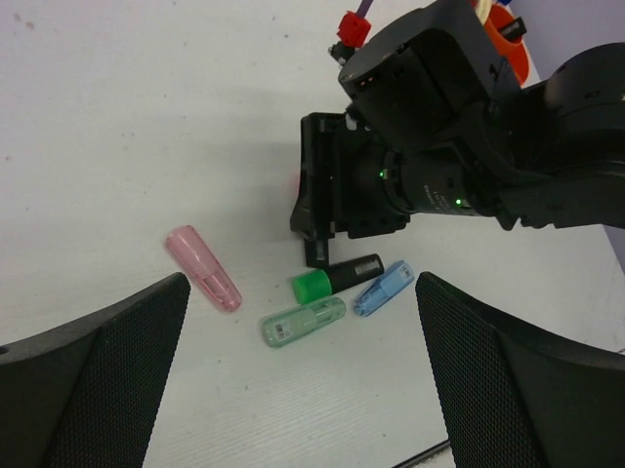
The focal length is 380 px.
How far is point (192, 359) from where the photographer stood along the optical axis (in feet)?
1.013

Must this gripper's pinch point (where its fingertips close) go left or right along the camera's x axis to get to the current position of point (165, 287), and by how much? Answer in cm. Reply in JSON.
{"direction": "left", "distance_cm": 4.5}

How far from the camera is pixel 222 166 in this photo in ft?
1.228

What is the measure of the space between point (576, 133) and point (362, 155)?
0.475 ft

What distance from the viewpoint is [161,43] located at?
38.8 centimetres

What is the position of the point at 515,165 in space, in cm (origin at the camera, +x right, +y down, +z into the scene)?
(9.9, -3.6, 19.1)

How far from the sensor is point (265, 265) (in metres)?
0.361

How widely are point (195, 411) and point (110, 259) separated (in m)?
0.139

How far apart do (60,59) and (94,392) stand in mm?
364

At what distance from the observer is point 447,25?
165mm

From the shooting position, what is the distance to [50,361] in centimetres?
7.4

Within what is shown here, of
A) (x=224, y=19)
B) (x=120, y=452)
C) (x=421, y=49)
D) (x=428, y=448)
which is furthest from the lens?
(x=224, y=19)

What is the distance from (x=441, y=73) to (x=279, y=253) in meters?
0.236

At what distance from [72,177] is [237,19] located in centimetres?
26.8

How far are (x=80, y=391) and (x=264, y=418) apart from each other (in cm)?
26.3

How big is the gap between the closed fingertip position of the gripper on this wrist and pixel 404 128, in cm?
11.0

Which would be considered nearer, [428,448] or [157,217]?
[157,217]

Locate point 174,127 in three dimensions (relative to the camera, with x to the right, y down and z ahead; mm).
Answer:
(-139, -106, 365)

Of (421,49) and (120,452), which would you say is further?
(421,49)

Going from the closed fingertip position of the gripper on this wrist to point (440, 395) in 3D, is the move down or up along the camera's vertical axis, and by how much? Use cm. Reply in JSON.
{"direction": "down", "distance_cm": 2.8}

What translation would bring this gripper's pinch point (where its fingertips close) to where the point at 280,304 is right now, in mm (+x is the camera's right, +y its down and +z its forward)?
(-27, 39, 208)

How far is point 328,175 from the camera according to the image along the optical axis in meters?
0.305

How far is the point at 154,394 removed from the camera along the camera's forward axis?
121mm

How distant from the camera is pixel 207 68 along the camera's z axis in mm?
402

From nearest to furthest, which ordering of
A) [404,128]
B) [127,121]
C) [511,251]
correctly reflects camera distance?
1. [404,128]
2. [127,121]
3. [511,251]

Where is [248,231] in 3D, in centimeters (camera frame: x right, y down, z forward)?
(-6.7, -0.5, 36.5)

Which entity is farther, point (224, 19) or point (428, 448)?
point (224, 19)
